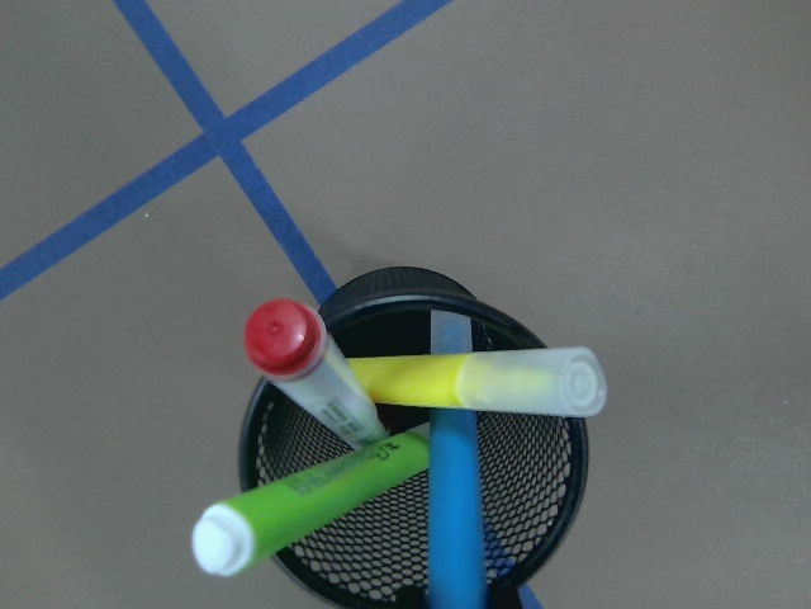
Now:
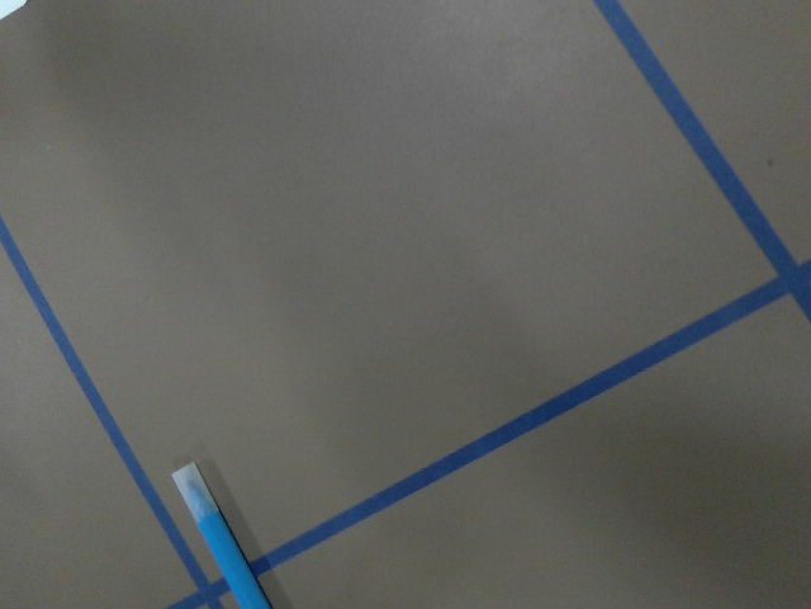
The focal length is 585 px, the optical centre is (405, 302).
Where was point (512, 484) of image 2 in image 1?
out of view
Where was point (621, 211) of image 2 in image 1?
out of view
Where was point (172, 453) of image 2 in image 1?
out of view
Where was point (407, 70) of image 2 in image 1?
out of view
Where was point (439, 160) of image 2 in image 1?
out of view
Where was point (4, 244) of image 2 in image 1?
out of view
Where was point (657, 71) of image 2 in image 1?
out of view
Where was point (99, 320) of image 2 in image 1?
out of view
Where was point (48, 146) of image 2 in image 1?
out of view
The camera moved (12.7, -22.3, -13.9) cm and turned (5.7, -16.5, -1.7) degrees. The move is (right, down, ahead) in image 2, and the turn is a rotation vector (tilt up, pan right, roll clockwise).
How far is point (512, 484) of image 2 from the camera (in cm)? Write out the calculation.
Same point in image 1: out of view, so can't triangulate
Depth ≈ 32.5 cm
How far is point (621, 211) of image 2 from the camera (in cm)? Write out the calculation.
Same point in image 1: out of view, so can't triangulate
Depth ≈ 30.3 cm
